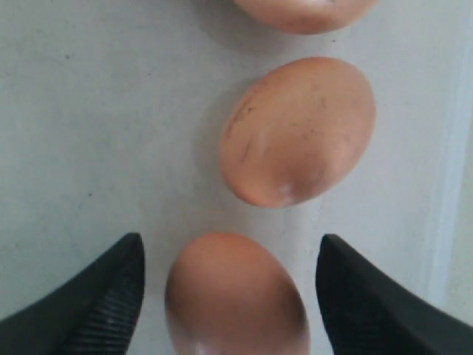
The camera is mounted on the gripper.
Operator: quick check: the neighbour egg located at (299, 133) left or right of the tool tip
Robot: Right
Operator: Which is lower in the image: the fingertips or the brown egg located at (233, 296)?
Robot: The brown egg located at (233, 296)
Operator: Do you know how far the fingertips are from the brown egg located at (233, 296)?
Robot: Approximately 0.02 m
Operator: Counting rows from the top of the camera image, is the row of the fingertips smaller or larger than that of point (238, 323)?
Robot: Smaller
